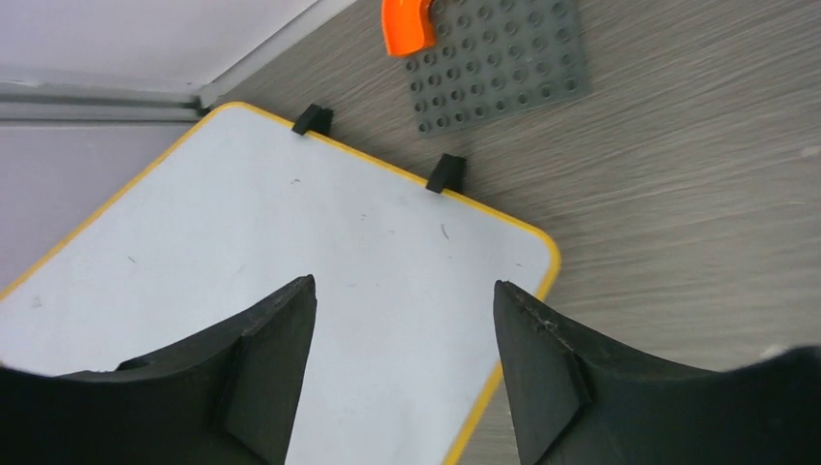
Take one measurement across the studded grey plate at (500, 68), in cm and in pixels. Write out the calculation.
True span ≈ 12.5 cm
Opposite edges: (407, 73), (578, 36)
Span in the image = √((578 − 407)² + (73 − 36)²) = 175 px
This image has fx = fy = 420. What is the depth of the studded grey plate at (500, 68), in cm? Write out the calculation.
Depth = focal length × true span ÷ span in the image = 420 × 12.5 ÷ 175 = 30.0 cm
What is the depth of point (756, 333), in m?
0.256
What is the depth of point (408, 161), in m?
0.356
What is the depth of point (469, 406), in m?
0.239
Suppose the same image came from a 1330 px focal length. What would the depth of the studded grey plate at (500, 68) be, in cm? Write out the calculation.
Depth = focal length × true span ÷ span in the image = 1330 × 12.5 ÷ 175 = 95.0 cm
